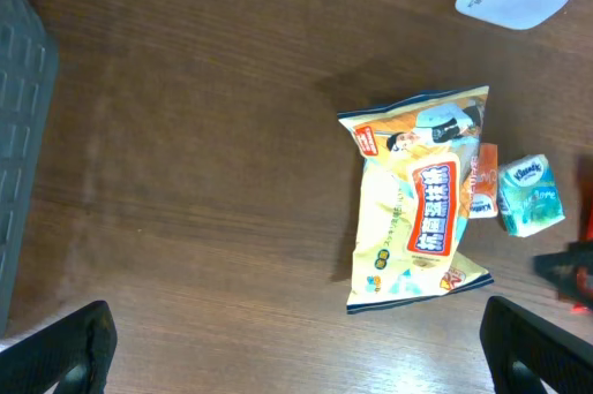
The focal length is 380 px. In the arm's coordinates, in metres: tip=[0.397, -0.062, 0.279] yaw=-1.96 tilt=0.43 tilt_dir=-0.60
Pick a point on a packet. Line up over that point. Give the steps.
Packet: at (482, 210)
Where the gripper would land: (273, 211)
Gap right in the picture ≈ 0.209 m
Gap up in the picture ≈ 0.005 m
Picture right, in the arm's axes = (cos(yaw), sin(yaw)) = (cos(-1.96), sin(-1.96)) = (-0.379, -0.925)
Picture up, in the arm's axes = (-sin(yaw), cos(yaw)) = (0.925, -0.379)
Move = gap right · picture right + gap up · picture up = 0.209 · (-0.379, -0.925) + 0.005 · (0.925, -0.379) = (-0.075, -0.195) m
Target = tip + move = (0.397, -0.062) + (-0.075, -0.195) = (0.322, -0.257) m
Length of the move = √((-0.075)² + (-0.195)²) = 0.209 m
Lined up to begin with (within 0.02 m)? 0.209 ≥ 0.02, so no
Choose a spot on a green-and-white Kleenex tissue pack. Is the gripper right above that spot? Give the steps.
Green-and-white Kleenex tissue pack: at (528, 202)
Where the gripper would land: (273, 211)
Gap right in the picture ≈ 0.259 m
Gap up in the picture ≈ 0.013 m
Picture right, in the arm's axes = (cos(yaw), sin(yaw)) = (cos(-1.96), sin(-1.96)) = (-0.379, -0.925)
Picture up, in the arm's axes = (-sin(yaw), cos(yaw)) = (0.925, -0.379)
Move = gap right · picture right + gap up · picture up = 0.259 · (-0.379, -0.925) + 0.013 · (0.925, -0.379) = (-0.086, -0.245) m
Target = tip + move = (0.397, -0.062) + (-0.086, -0.245) = (0.311, -0.307) m
Length of the move = √((-0.086)² + (-0.245)²) = 0.260 m
Lined up (within 0.02 m)? 0.260 ≥ 0.02, so no
